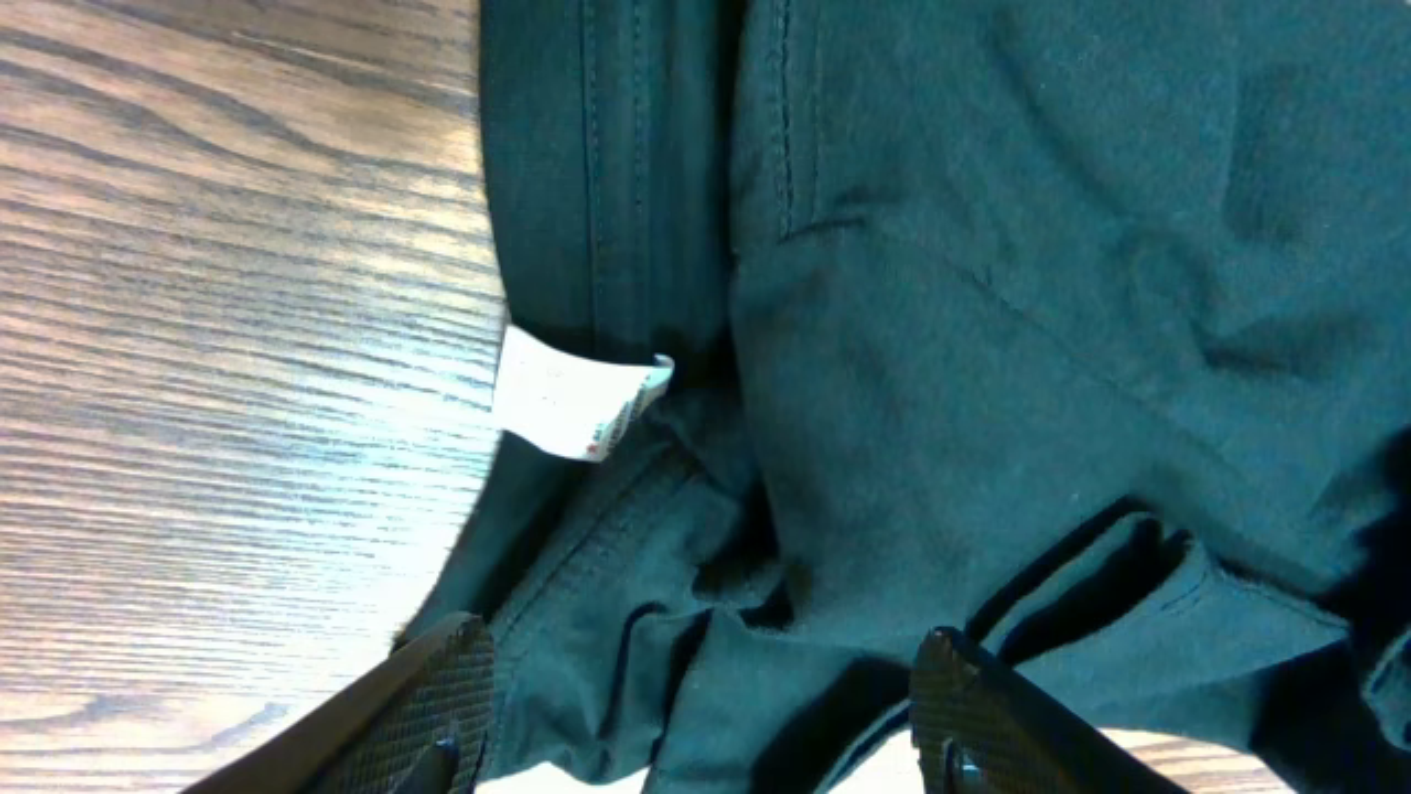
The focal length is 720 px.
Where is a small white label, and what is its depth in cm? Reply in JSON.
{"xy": [569, 400], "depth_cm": 14.8}
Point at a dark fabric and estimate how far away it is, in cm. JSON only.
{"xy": [997, 234], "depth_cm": 14.0}
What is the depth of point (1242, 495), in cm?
18.3
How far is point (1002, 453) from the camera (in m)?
0.156
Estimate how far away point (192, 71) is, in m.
0.112
